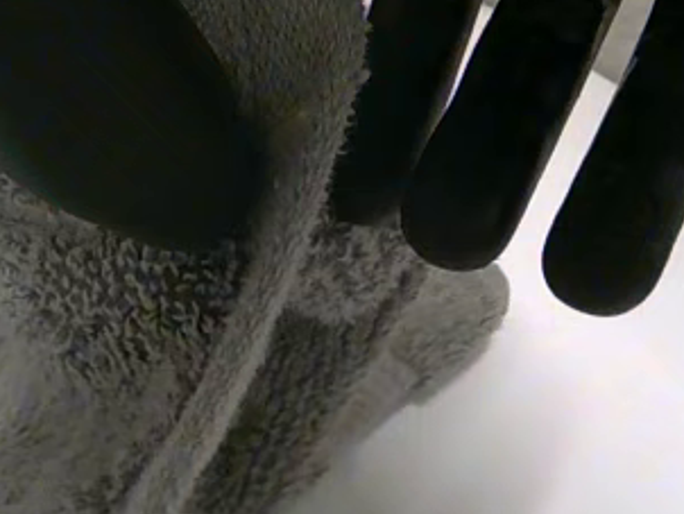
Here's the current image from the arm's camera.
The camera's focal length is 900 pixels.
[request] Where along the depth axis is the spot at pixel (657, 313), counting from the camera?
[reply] About 45 centimetres.
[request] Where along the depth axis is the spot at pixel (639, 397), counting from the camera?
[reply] About 40 centimetres.
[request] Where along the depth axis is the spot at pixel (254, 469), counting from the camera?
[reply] About 29 centimetres.
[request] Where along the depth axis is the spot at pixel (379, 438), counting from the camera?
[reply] About 33 centimetres.
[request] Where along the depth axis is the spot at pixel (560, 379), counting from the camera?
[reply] About 39 centimetres.
